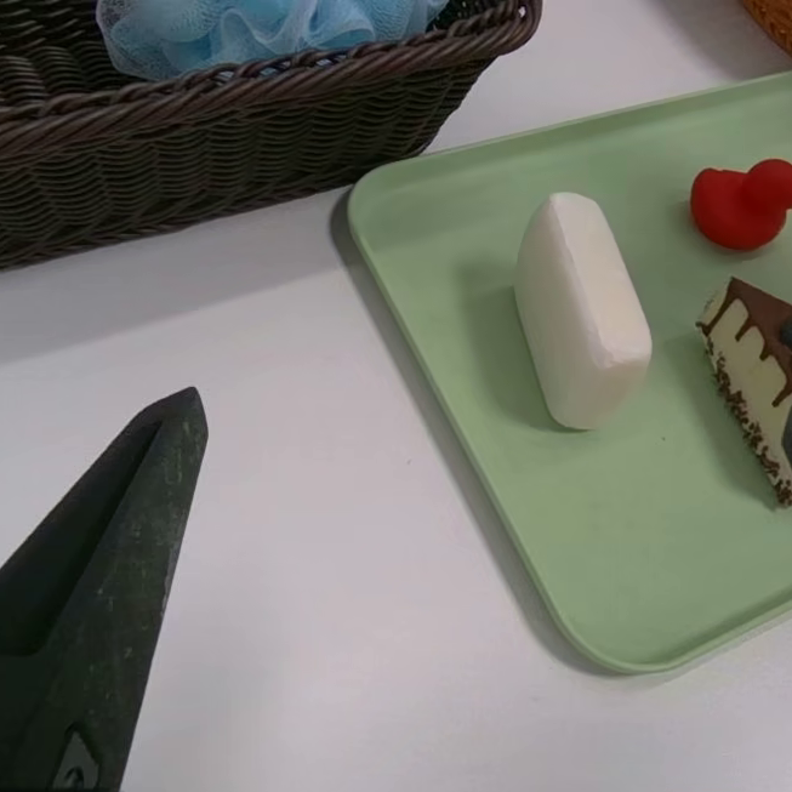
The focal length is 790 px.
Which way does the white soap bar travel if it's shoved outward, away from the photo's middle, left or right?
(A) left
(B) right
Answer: B
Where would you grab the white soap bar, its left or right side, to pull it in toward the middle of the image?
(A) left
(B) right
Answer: A
